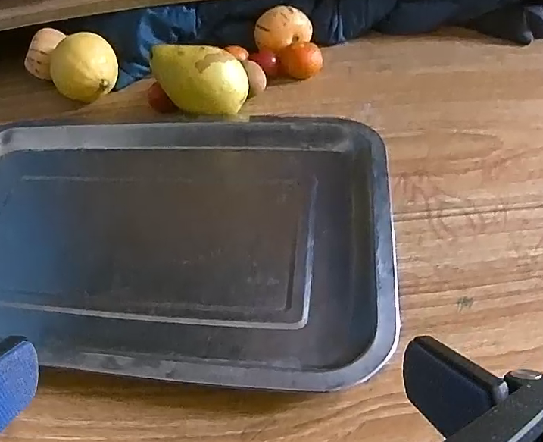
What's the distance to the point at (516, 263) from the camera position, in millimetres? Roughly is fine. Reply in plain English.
Depth: 293 millimetres.

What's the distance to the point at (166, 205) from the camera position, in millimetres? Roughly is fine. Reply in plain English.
Depth: 347 millimetres.

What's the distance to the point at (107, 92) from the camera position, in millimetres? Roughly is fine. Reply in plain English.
Depth: 435 millimetres.

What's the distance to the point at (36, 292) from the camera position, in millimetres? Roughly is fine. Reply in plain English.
Depth: 300 millimetres.

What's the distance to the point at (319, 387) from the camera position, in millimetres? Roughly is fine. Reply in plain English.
Depth: 237 millimetres.

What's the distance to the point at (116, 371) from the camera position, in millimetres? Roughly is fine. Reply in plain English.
Depth: 246 millimetres.

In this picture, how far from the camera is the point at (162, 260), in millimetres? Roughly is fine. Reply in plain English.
Depth: 314 millimetres.

